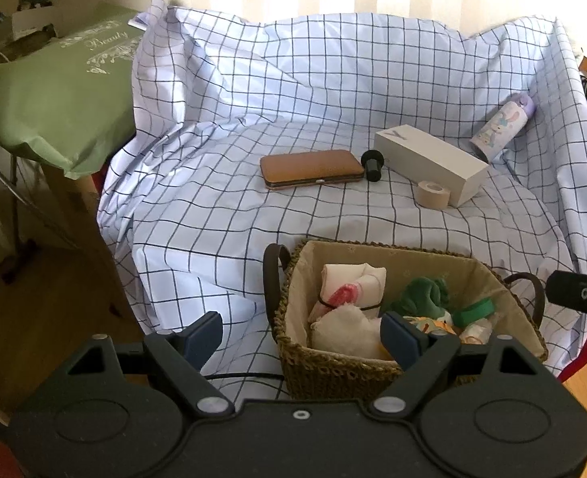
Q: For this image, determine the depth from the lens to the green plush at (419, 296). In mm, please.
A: about 293 mm
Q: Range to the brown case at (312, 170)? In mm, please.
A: about 432 mm
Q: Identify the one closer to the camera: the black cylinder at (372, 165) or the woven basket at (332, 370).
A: the woven basket
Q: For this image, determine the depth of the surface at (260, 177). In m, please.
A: about 0.443 m
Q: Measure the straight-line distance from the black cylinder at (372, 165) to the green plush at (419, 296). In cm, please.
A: about 22.7 cm
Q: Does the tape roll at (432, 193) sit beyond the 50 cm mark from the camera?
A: no
